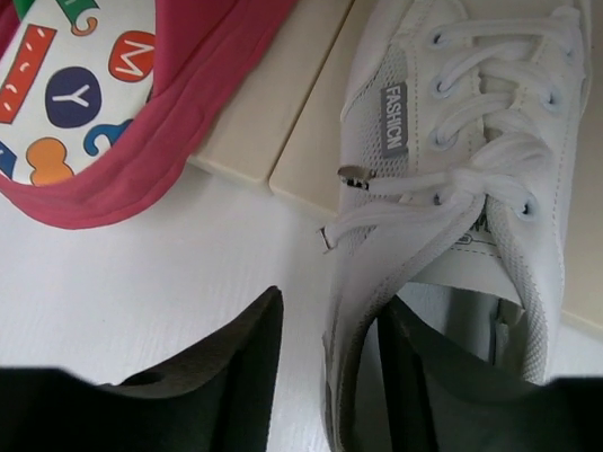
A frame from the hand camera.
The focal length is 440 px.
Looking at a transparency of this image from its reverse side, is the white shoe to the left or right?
Left
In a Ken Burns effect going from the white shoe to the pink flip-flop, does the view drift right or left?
Left
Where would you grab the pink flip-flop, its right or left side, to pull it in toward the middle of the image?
Right
